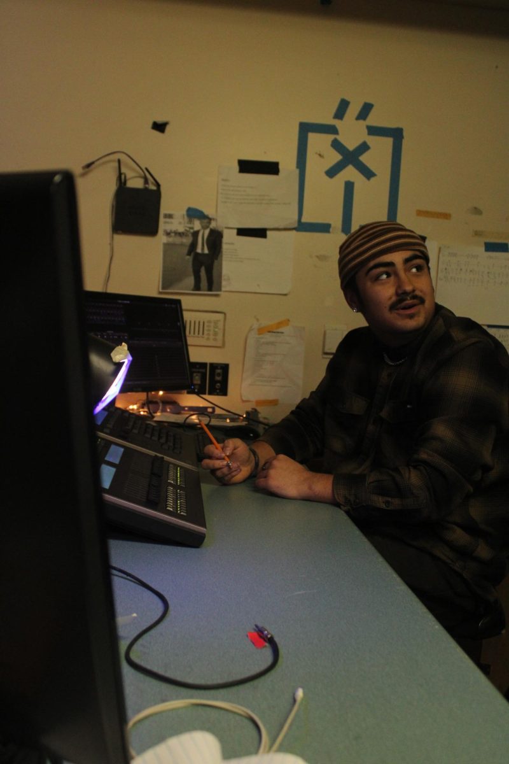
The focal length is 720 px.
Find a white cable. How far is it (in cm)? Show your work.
Location: (288, 719)
Opposite edges: (272, 752), (301, 687)
Span in pixels = √((301 - 272)² + (752 - 687)²) = 71 px
Actual span ≈ 9.7 cm
Depth = focal length · actual span / span in pixels = 720 · 9.7 / 71 = 98.4 cm
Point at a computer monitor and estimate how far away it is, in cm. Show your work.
Location: (144, 337)
Opposite edges: (91, 291), (190, 388)
Span in pixels = √((190 - 91)² + (388 - 291)²) = 139 px
Actual span ≈ 43.2 cm
Depth = focal length · actual span / span in pixels = 720 · 43.2 / 139 = 223.8 cm
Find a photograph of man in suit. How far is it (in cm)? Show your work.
Location: (205, 253)
Opposite edges: (200, 291), (207, 217)
Span in pixels = √((207 - 200)² + (291 - 217)²) = 74 px
Actual span ≈ 25.1 cm
Depth = focal length · actual span / span in pixels = 720 · 25.1 / 74 = 244.2 cm
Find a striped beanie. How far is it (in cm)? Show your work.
Location: (375, 246)
Opposite edges: (338, 260), (417, 233)
Span in pixels = √((417 - 338)² + (260 - 233)²) = 83 px
Actual span ≈ 21.9 cm
Depth = focal length · actual span / span in pixels = 720 · 21.9 / 83 = 190.0 cm
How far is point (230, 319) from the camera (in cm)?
247.8
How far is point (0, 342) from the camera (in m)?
0.77
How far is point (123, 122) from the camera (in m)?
2.40
